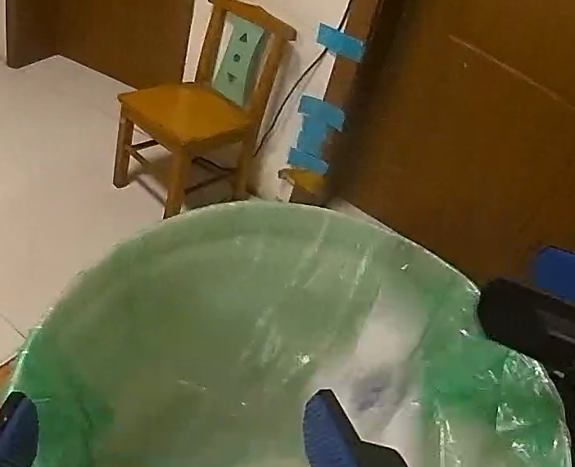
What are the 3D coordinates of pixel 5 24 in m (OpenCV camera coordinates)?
(-1.017, -0.828, 1.568)

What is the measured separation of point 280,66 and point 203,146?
0.29m

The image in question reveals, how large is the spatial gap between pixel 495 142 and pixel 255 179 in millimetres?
652

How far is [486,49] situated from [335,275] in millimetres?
1123

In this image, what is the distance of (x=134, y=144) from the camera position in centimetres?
129.1

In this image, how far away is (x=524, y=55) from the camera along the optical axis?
1083 millimetres

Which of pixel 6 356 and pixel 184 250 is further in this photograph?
pixel 6 356

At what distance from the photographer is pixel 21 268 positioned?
986 mm

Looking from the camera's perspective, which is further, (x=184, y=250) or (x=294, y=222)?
(x=294, y=222)

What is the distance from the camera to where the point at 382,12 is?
102.6 centimetres

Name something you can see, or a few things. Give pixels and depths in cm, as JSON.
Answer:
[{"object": "green liner", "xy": [253, 302], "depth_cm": 21.2}, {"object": "small wooden chair", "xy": [195, 105], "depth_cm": 116.3}]

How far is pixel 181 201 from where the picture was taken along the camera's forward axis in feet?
3.70

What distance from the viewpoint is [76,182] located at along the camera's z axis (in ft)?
4.09

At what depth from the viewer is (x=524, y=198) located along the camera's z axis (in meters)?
1.25

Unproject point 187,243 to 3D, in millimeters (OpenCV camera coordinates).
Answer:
(-37, 4, 186)

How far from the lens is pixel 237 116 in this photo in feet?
3.85

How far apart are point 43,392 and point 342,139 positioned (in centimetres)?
114.0

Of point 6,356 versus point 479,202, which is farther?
point 479,202
